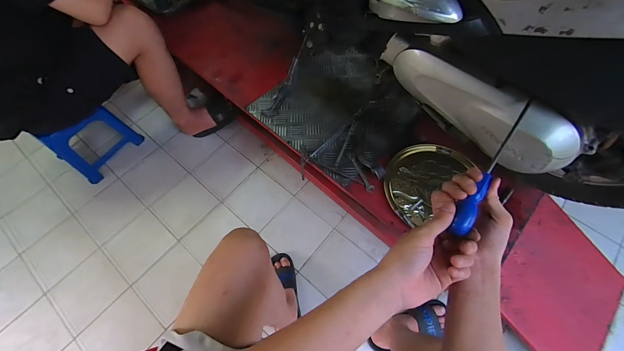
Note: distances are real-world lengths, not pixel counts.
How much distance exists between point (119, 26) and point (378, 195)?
871mm

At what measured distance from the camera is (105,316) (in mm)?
894

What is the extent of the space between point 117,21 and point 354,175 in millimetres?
799

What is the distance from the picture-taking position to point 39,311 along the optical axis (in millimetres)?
905

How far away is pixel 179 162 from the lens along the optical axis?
1.147 metres

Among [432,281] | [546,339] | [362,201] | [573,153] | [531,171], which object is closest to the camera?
[432,281]

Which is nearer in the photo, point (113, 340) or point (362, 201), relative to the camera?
point (362, 201)

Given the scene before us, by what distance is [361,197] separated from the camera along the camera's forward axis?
708mm

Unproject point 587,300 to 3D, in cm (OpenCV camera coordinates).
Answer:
(87.5, 39.6, 88.0)

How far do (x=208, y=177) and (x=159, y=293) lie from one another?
1.445 feet

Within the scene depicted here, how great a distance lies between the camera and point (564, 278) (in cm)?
87.0

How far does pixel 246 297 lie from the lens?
16.63 inches

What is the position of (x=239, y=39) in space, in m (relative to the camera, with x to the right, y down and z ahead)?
(-0.267, -0.500, 1.019)

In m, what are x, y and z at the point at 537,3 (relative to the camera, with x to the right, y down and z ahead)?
(0.249, -0.190, 0.306)

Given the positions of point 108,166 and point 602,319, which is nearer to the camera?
point 602,319

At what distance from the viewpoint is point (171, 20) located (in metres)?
1.051

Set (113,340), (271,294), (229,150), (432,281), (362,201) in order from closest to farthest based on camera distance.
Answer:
(432,281) → (271,294) → (362,201) → (113,340) → (229,150)

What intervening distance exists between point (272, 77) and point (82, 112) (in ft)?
2.145

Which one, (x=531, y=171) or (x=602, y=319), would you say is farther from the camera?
(x=602, y=319)

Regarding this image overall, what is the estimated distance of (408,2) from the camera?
369mm

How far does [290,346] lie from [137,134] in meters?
1.230

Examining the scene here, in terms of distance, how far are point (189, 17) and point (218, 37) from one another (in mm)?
163

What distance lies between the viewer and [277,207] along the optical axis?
103.5 cm
